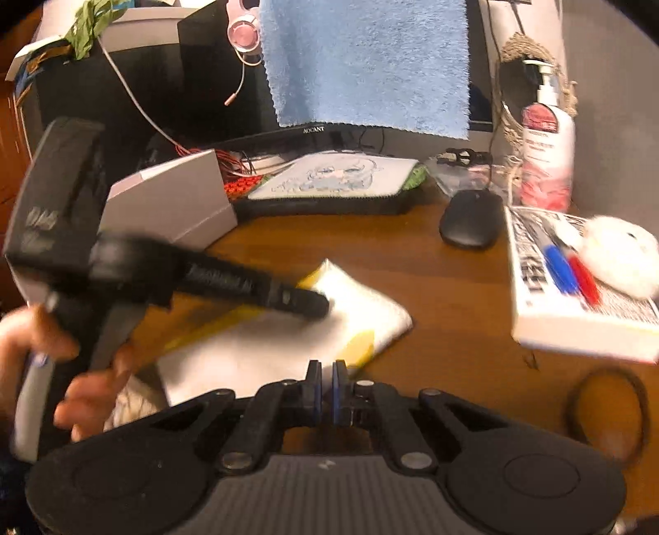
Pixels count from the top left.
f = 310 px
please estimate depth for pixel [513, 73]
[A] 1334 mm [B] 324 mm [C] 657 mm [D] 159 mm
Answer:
B
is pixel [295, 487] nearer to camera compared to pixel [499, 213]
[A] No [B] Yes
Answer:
B
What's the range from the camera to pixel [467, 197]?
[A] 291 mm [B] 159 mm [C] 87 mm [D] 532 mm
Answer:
A
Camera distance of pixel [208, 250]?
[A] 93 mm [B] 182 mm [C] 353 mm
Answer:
C
